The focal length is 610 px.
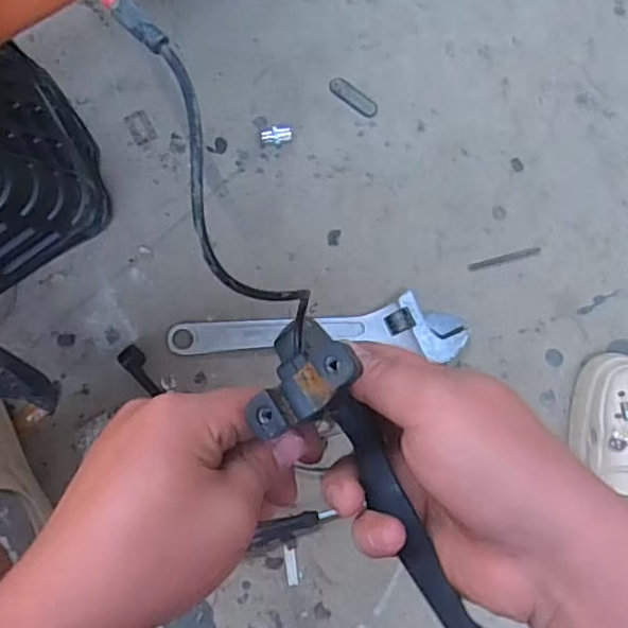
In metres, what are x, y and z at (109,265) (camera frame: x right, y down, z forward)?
(-0.249, -0.059, 0.746)

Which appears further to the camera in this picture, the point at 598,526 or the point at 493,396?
the point at 493,396

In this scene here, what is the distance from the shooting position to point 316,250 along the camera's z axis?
76.6 centimetres

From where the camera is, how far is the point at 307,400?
9.86 inches

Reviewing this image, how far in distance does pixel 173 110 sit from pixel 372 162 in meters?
0.268

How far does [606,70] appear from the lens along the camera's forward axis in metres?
0.814

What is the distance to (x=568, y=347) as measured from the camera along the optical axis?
2.473 ft

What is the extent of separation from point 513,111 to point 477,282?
0.236 meters

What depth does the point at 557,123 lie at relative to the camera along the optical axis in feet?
2.630

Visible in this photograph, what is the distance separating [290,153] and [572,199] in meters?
0.366

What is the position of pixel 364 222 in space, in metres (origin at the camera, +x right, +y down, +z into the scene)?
(0.064, -0.116, 0.772)

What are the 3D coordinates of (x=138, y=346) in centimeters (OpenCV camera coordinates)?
(-21.0, 3.9, 73.4)

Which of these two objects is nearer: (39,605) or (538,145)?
(39,605)

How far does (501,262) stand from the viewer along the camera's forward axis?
2.523 feet

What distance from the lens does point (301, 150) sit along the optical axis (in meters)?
0.783

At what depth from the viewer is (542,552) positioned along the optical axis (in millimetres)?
212

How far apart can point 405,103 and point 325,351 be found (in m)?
0.633

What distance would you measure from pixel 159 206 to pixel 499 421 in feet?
2.088

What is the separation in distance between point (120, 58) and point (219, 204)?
0.778 ft

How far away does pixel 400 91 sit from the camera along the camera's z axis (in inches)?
31.30

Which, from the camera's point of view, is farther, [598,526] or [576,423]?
[576,423]
